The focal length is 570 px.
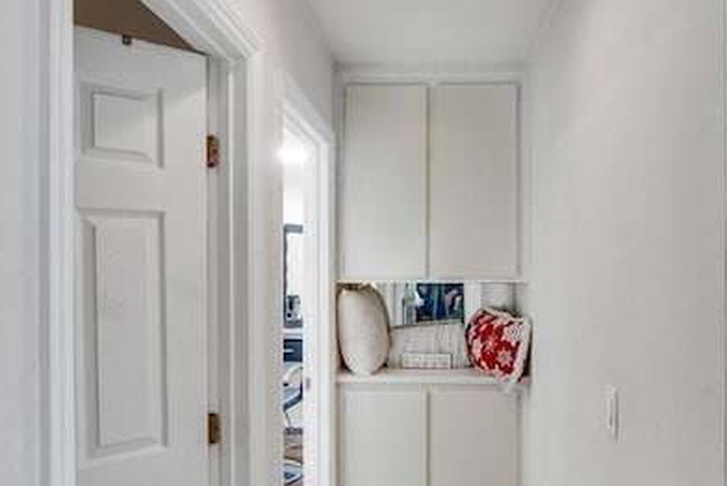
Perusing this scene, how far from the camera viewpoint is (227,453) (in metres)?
1.49

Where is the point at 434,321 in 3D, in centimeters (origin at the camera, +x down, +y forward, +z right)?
(42, 298, 39)

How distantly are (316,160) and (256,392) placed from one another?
1484 mm

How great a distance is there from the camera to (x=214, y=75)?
1.55 metres

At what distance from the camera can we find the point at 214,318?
1.51 m

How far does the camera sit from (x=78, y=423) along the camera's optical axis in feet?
4.13

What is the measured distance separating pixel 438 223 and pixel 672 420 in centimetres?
189

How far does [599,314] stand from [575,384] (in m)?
0.36

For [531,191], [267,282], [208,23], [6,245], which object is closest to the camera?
[6,245]

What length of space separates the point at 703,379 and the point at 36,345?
3.30 feet

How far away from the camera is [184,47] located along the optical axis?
179 cm

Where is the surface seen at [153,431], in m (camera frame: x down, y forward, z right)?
(0.45, 1.38, -0.50)

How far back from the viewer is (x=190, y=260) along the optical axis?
1471 mm

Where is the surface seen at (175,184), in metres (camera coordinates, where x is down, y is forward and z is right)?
(-0.14, 1.46, -0.47)

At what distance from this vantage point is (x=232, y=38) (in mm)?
1459

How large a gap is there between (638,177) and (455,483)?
6.64ft

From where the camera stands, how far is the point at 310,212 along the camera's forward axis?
2.76m

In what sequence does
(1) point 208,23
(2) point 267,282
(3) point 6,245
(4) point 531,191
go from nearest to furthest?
1. (3) point 6,245
2. (1) point 208,23
3. (2) point 267,282
4. (4) point 531,191

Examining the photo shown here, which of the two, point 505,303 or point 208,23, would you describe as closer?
point 208,23

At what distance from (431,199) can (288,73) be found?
111 cm

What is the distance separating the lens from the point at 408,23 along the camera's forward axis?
2.35 m

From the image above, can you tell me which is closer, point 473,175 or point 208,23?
point 208,23

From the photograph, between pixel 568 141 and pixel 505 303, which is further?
pixel 505 303
